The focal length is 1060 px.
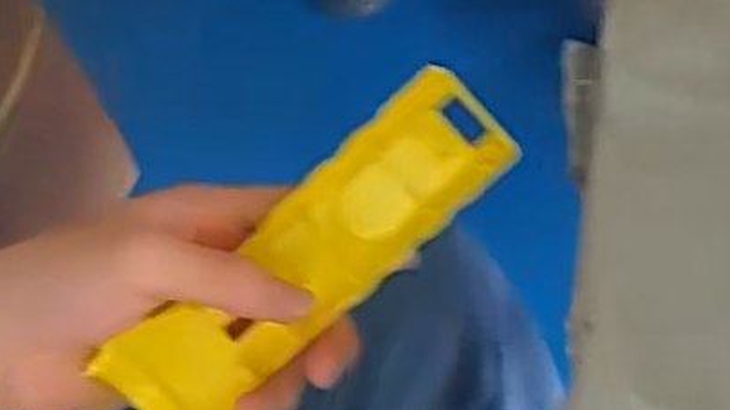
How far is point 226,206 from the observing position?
1.222ft

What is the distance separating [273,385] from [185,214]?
0.220ft

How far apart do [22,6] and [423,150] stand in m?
0.507

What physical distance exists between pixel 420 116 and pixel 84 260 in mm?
123

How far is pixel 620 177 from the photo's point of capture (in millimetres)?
407

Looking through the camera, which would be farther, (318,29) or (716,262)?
(318,29)

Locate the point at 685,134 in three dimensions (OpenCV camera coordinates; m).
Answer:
(0.122, -0.027, 0.405)

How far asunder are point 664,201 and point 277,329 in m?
0.151

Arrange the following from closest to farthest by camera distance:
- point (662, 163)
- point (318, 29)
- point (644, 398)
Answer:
point (644, 398) → point (662, 163) → point (318, 29)

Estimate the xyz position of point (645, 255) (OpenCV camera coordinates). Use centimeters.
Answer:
(10.3, 1.9, 39.0)

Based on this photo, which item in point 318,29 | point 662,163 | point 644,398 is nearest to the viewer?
point 644,398

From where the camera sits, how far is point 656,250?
39.0cm

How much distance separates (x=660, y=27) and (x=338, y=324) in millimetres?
172

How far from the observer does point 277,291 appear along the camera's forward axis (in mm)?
343

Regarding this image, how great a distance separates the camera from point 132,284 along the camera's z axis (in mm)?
343

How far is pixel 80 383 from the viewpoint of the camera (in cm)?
36.8

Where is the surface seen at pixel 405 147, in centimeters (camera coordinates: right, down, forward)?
(1.4, -2.0, 36.4)

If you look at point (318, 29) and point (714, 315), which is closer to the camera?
point (714, 315)

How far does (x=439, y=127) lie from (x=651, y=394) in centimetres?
11.7

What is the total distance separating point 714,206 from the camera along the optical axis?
39.5 centimetres

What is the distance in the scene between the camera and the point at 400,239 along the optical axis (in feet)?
1.220

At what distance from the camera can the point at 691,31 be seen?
1.353 ft
